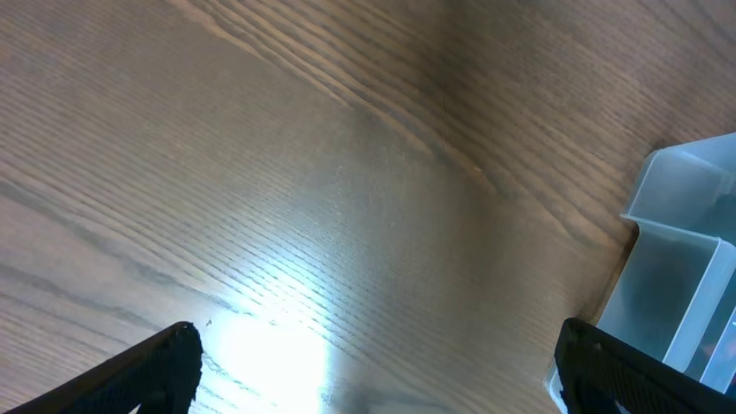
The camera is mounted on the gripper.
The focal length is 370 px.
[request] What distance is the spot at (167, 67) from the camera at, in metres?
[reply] 0.290 m.
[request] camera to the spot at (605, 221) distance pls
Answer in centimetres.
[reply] 32.0 cm.
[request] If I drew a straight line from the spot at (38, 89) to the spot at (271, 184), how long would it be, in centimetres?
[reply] 19.3 cm.
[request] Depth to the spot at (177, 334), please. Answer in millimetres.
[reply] 89 mm.
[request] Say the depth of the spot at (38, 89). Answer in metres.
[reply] 0.286 m.
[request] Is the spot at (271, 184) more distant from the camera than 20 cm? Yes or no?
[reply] Yes.
